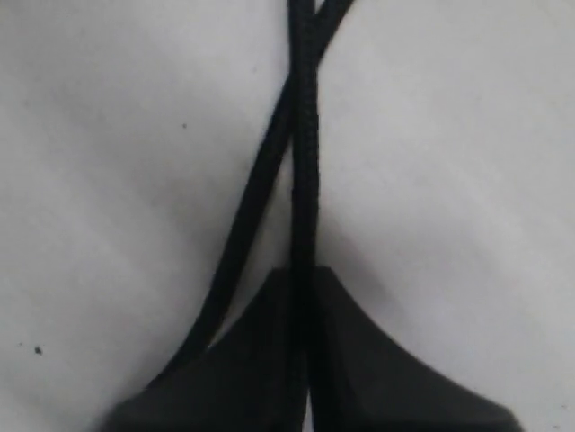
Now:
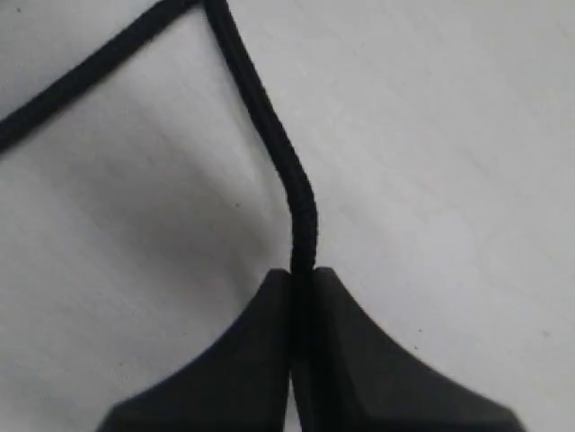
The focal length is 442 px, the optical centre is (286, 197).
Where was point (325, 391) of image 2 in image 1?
on the gripper
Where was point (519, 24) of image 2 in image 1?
out of view
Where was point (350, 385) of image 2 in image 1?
on the gripper
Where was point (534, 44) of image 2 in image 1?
out of view
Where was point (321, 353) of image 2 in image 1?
on the gripper
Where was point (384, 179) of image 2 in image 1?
[557, 207]
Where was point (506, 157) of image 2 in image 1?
out of view
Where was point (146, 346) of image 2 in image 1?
hidden
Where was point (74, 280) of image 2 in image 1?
[173, 297]
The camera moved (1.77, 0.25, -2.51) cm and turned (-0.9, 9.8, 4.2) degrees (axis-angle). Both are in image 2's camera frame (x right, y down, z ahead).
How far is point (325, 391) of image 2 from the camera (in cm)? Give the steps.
In image 1: it moves with the camera, so can't triangulate
Depth ≈ 8.1 cm
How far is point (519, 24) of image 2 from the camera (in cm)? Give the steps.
In image 1: out of view, so can't triangulate
Depth ≈ 16.6 cm
